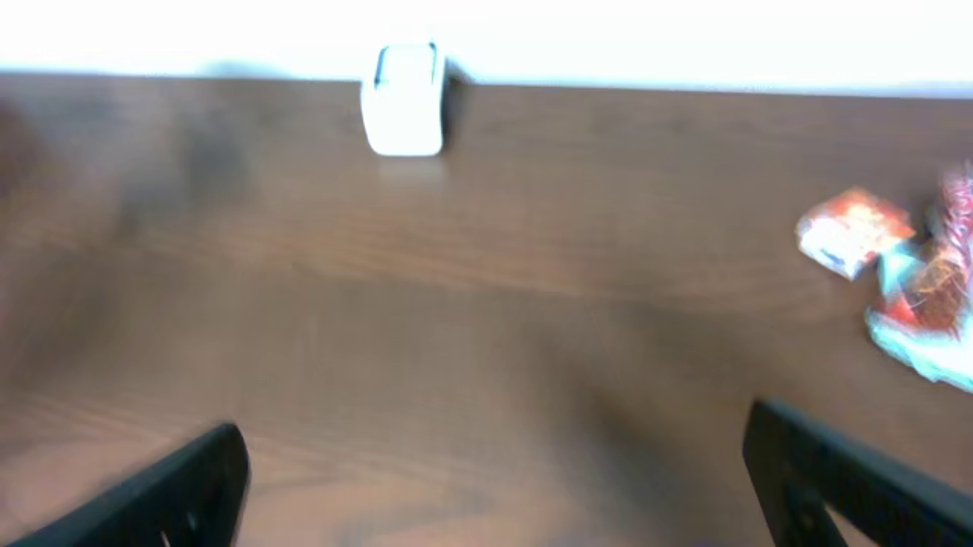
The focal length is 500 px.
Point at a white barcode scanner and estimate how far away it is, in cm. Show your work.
Position in the image: (403, 88)
Opposite edges: (403, 44), (403, 155)
Apparent span = 155 - 44 = 111 px
True span ≈ 12.7 cm
Depth = focal length * true span / apparent span = 500 * 12.7 / 111 = 57.2 cm
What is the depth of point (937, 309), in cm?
36.0
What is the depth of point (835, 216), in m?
0.474
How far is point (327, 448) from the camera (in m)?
0.374
